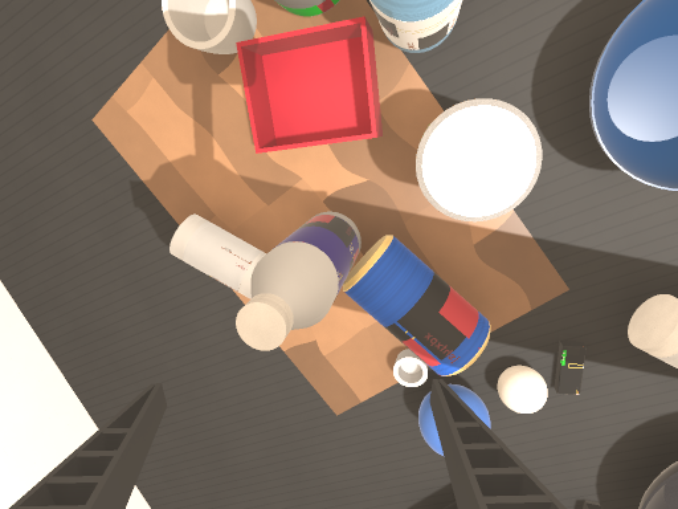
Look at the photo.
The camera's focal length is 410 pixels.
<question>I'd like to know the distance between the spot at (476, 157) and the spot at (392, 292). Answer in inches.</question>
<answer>5.1 inches</answer>
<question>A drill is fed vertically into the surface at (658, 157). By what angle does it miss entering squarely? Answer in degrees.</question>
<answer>56°</answer>
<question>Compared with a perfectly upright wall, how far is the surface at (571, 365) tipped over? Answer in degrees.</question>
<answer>90°</answer>
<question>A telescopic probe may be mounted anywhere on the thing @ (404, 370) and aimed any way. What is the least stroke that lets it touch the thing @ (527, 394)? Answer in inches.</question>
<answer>2.6 inches</answer>
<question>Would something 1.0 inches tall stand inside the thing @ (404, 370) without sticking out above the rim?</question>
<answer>no</answer>
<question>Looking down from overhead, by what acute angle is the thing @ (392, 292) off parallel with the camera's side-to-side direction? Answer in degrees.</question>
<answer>40°</answer>
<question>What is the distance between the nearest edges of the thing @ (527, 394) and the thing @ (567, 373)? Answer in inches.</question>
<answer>0.6 inches</answer>
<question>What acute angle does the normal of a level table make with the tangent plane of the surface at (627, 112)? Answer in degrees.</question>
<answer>90°</answer>
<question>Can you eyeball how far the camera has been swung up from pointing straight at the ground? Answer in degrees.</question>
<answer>21°</answer>
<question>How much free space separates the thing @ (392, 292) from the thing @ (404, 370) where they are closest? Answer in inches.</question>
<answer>0.5 inches</answer>
